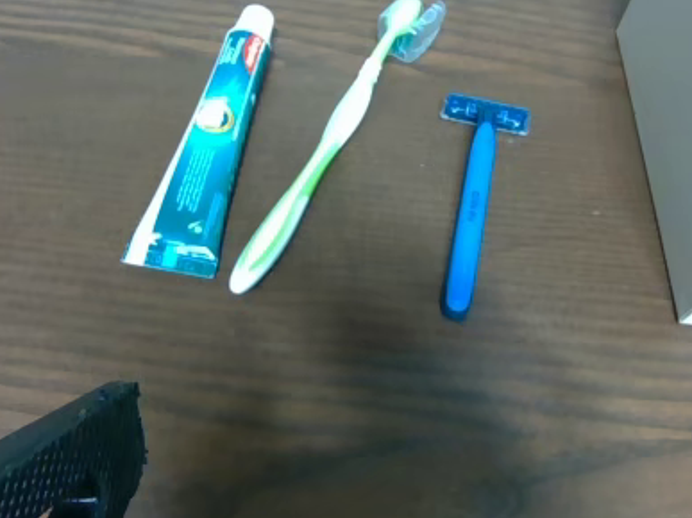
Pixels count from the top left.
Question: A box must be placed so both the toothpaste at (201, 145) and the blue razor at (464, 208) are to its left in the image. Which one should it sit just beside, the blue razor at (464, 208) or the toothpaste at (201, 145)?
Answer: The blue razor

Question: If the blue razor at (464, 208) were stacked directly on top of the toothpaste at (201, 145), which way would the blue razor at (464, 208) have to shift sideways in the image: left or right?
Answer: Left

